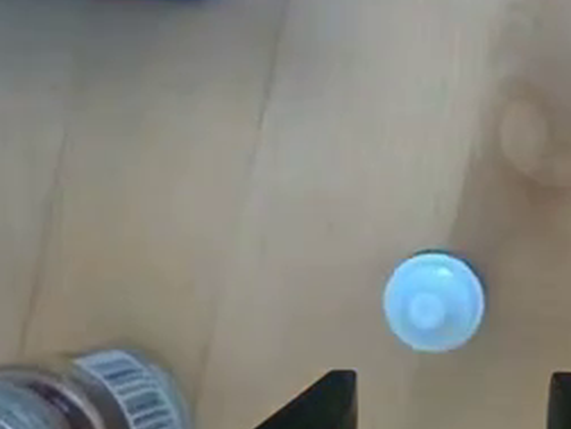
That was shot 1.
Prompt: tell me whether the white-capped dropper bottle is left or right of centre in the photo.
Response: right

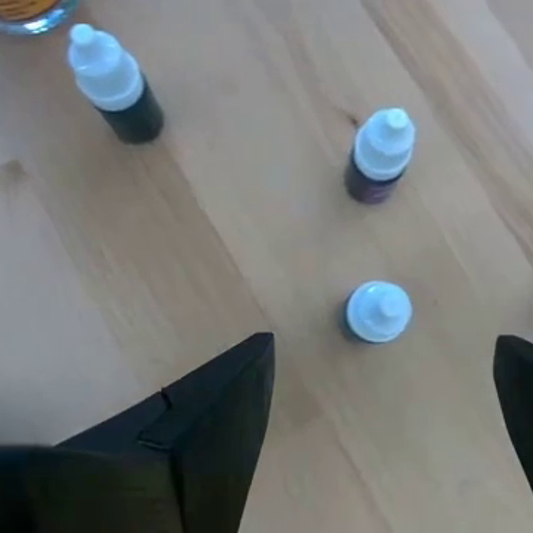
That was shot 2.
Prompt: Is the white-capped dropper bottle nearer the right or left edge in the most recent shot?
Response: left

